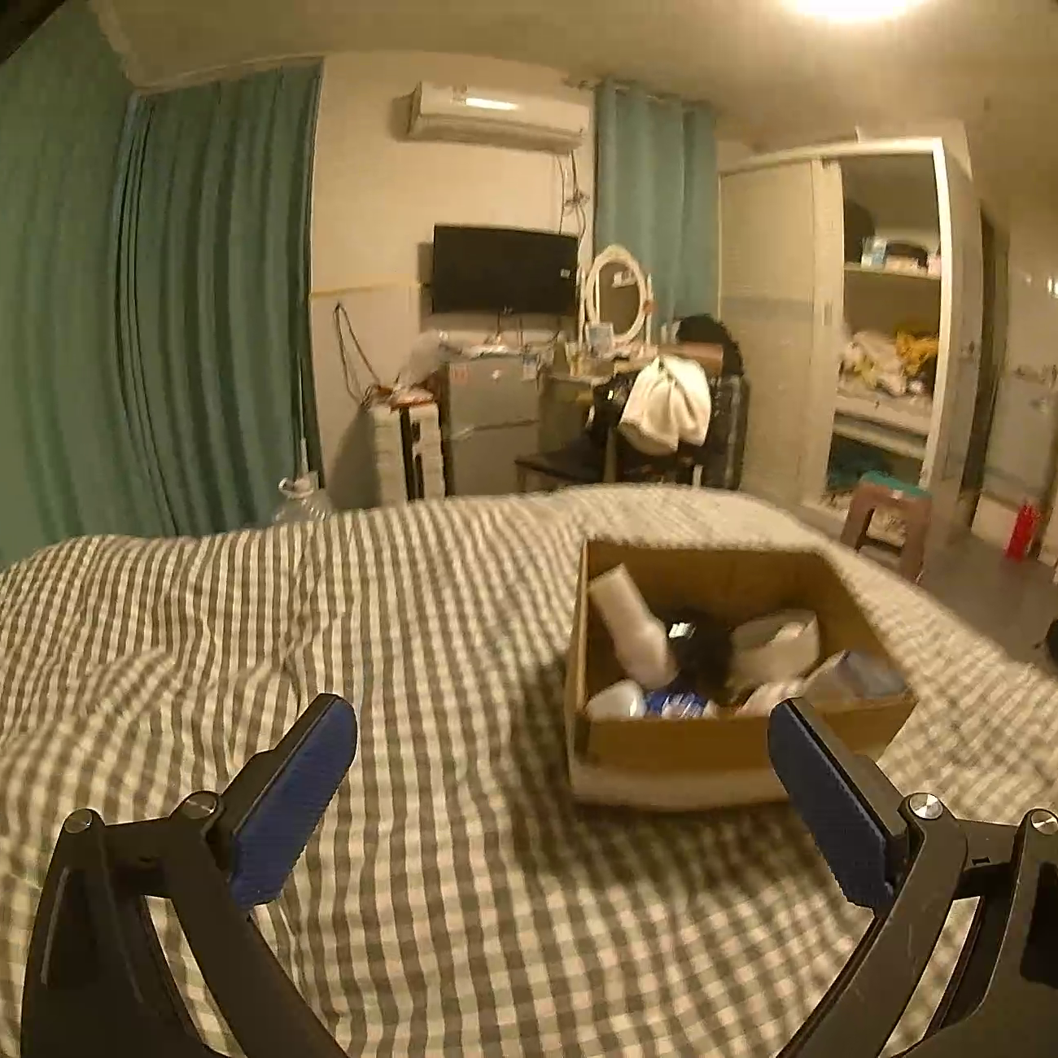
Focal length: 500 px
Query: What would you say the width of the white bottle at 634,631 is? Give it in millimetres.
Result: Approximately 40 mm
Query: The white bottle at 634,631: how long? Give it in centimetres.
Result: Approximately 10.1 cm
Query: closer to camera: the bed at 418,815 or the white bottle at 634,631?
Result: The bed
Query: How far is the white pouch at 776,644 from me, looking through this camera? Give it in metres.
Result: Approximately 0.375 m
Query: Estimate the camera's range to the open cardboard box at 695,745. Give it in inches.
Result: Approximately 9.8 in
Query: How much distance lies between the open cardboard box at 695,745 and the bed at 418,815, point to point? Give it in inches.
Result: Approximately 6.9 in
